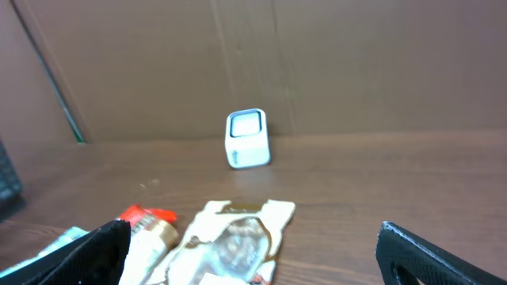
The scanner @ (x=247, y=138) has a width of 9.3 centimeters.
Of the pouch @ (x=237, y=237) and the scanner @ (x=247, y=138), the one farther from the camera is the scanner.
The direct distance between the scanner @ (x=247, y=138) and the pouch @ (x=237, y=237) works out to 24.2 centimeters.
